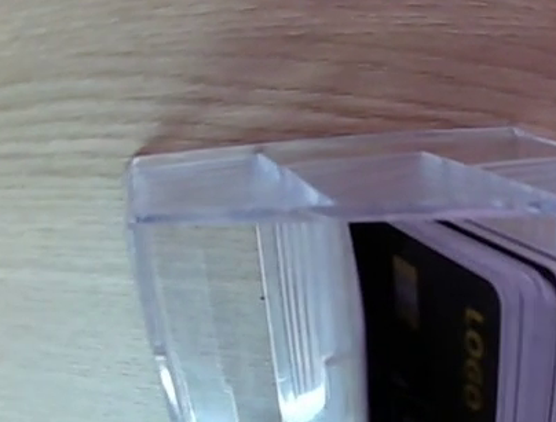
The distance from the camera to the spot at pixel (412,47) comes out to 4.8 inches.
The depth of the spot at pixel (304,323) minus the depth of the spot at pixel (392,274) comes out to 1.3 inches.
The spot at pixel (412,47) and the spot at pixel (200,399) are 4.1 inches apart.
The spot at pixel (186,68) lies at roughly 5.1 inches from the camera.
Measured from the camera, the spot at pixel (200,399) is 5.9 inches away.
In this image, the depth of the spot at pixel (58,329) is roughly 5.9 inches.
